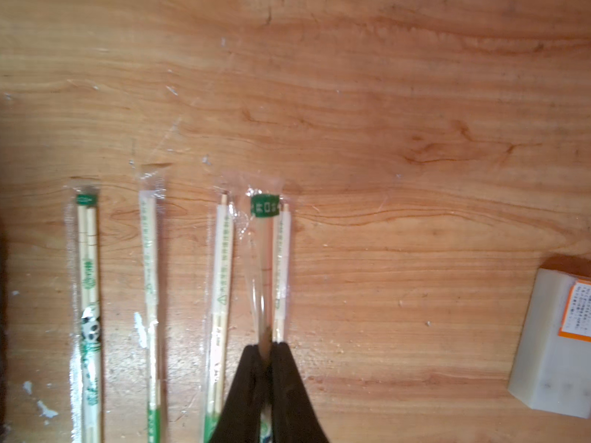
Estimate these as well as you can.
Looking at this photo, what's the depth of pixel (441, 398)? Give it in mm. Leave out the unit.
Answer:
222
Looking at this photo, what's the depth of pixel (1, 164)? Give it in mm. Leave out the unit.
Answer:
146
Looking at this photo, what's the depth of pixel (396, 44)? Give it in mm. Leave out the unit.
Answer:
185
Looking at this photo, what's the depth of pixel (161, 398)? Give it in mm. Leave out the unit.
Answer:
180
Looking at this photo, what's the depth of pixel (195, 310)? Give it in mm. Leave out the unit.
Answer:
179
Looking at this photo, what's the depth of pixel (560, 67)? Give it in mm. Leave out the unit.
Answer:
207
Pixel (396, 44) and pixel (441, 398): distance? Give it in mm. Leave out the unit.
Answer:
260
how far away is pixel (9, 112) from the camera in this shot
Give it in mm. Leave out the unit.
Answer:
145
